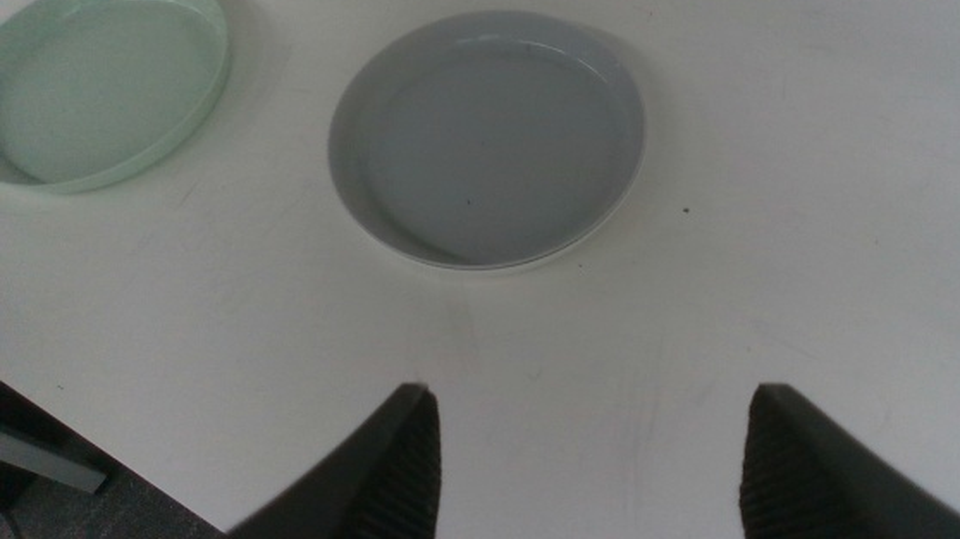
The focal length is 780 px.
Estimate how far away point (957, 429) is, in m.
0.356
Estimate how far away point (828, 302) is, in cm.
39.5
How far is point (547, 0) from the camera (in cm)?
53.1
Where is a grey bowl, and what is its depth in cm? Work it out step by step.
Location: (487, 140)
Edge pixels: (331, 140), (644, 140)
Span in pixels = 644 − 331 = 313 px
Actual span ≈ 18.3 cm
Depth = focal length × actual span / span in pixels = 780 × 18.3 / 313 = 45.6 cm
